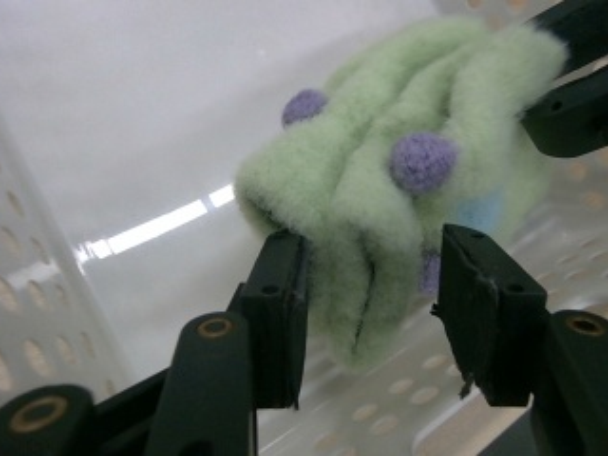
Quick one: depth of pixel (228, 27), in inches? Round it. Number only.
7
Distance of pixel (301, 240) from the lens, in inches? Round it. Number only.
4
how far apart pixel (67, 44) and pixel (228, 27)
Report lengths in inches. Round it. Number only.
2
Calculate the distance from pixel (301, 240) to pixel (504, 52). Report lengths in inches. Round it. Number only.
3
i need the depth for pixel (67, 44)
Report lengths in inches. Round it. Number only.
6
How far away from the viewer does pixel (470, 97) sit, in inches? Round it. Number only.
5
I'd like the distance from the camera to pixel (504, 52). Report lengths in inches. Round it. Number only.
4
